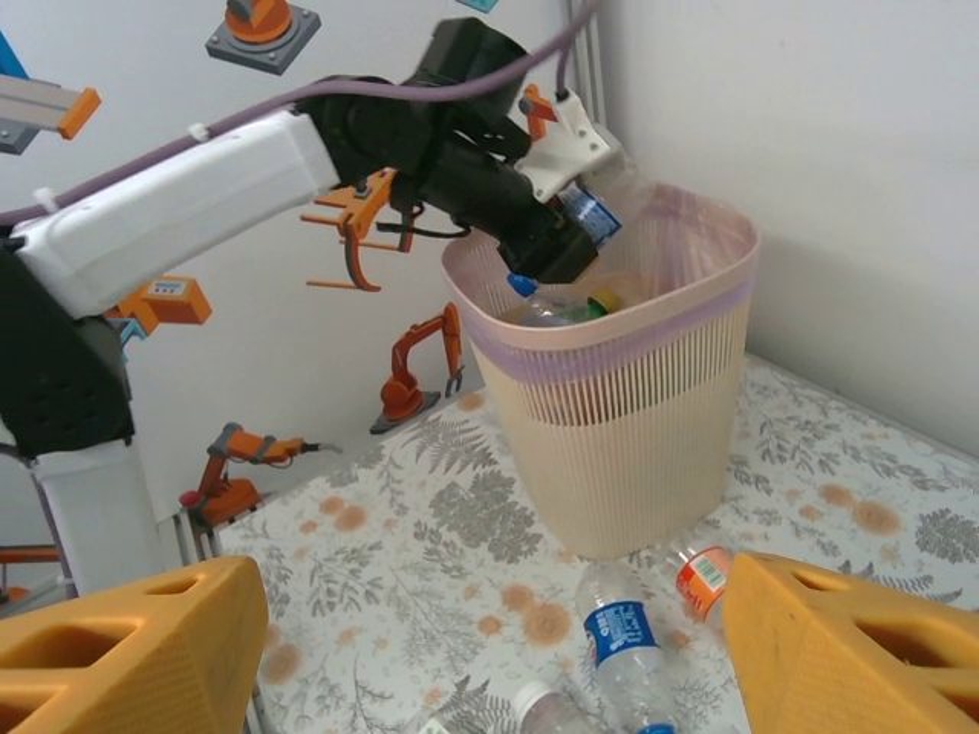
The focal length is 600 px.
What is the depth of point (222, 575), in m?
0.082
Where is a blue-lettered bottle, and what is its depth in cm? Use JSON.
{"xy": [630, 672], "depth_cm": 47.2}
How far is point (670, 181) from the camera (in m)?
0.875
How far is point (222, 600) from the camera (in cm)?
8.1
